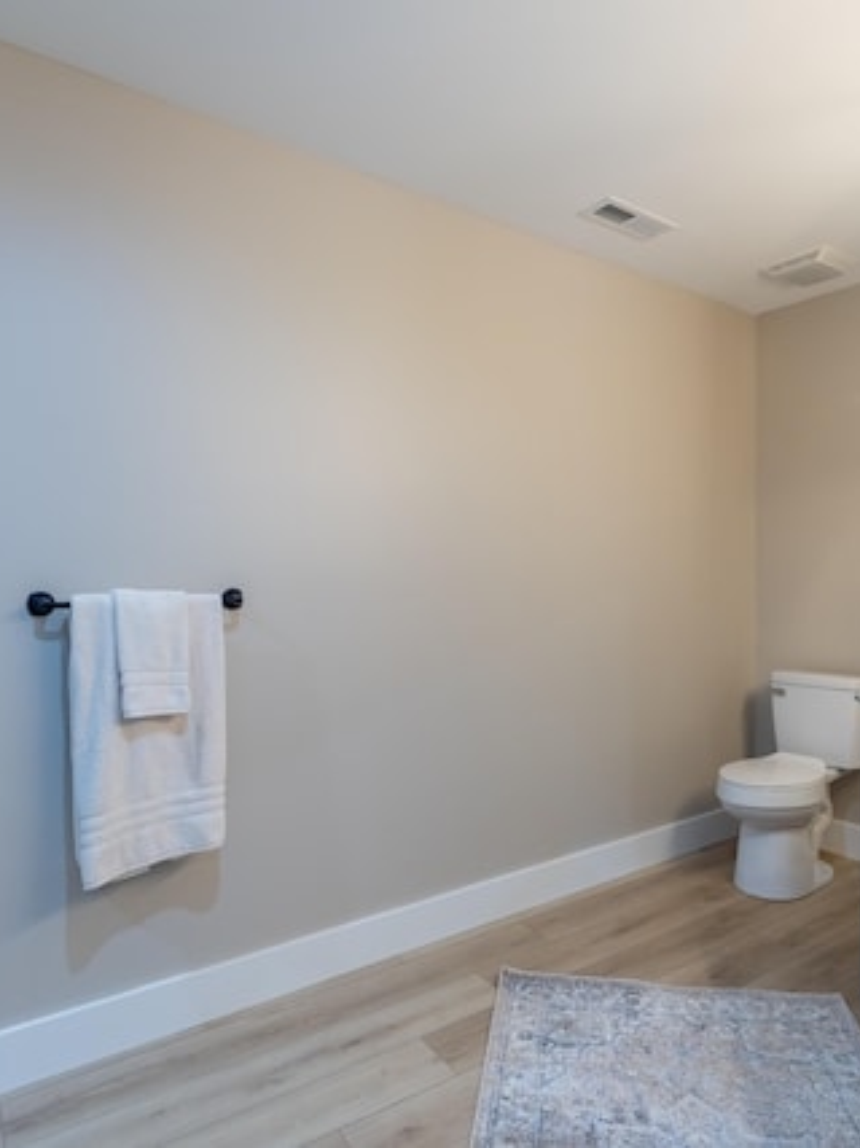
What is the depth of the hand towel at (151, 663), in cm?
178.2
